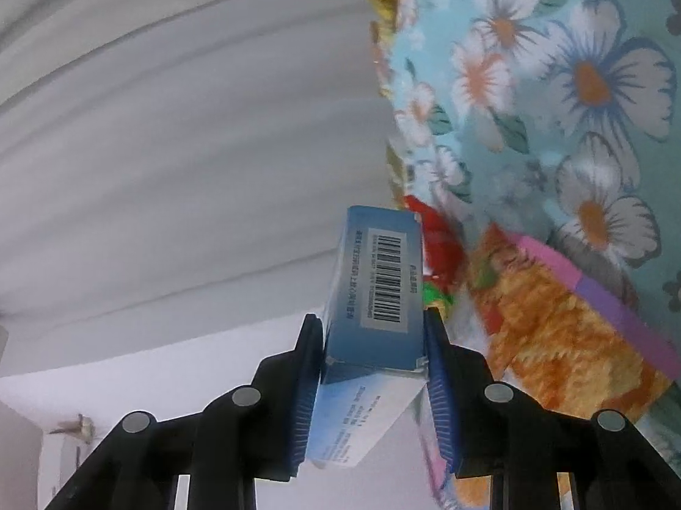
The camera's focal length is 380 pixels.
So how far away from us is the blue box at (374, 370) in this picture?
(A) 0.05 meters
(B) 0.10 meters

(B)

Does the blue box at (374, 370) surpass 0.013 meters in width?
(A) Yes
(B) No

(A)

